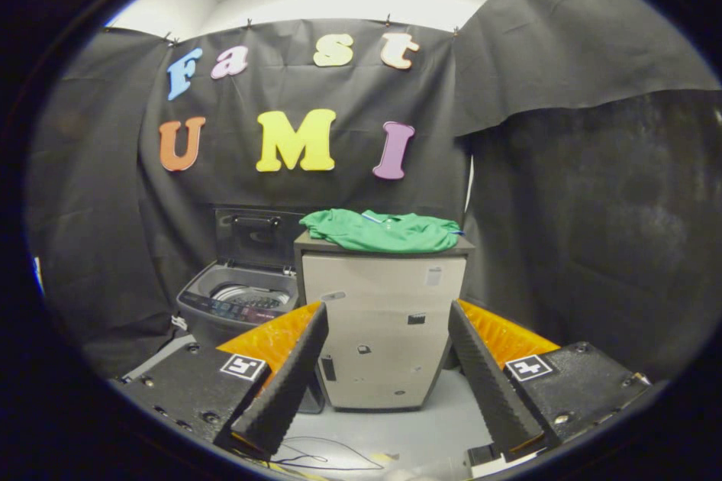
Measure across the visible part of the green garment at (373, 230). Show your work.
Physical span: about 35.9 cm
Edge pixels: (305, 225), (457, 238)
Span in the image = sqrt((457 - 305)^2 + (238 - 225)^2) = 153 px
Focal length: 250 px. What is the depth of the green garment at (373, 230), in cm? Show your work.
Depth = focal length * physical span / span in the image = 250 * 35.9 / 153 = 58.7 cm
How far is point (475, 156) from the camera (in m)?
1.052
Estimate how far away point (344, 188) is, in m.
1.077
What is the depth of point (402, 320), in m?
0.548
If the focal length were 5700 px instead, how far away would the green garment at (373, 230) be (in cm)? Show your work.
Depth = focal length * physical span / span in the image = 5700 * 35.9 / 153 = 1337.5 cm
